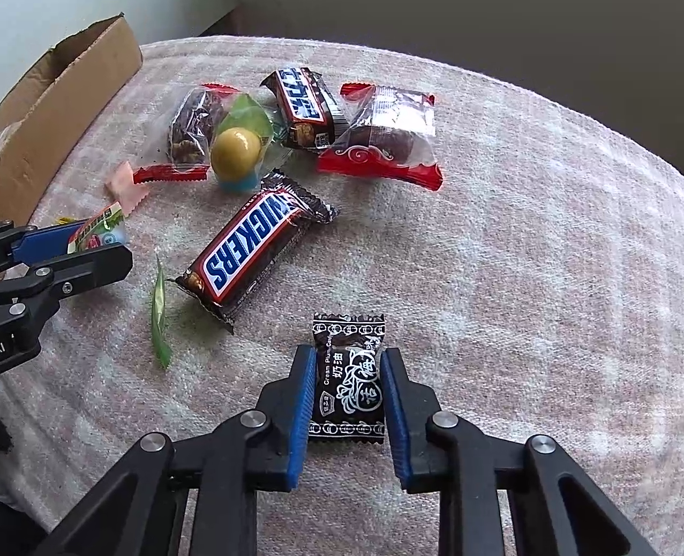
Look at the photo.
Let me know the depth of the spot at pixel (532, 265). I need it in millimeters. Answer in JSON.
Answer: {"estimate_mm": 143}
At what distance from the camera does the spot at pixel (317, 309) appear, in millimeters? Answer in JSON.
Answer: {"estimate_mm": 140}
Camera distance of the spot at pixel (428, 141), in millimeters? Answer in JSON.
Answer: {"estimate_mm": 132}
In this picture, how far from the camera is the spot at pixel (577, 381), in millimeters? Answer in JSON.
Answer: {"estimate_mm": 120}
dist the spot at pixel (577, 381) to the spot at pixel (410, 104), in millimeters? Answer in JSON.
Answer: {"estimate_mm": 155}
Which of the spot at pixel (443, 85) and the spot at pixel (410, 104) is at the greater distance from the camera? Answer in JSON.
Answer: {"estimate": "spot at pixel (443, 85)"}
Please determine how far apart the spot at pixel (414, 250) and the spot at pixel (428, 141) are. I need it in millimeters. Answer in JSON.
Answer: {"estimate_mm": 50}
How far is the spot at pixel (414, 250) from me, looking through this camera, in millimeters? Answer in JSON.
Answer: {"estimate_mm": 149}
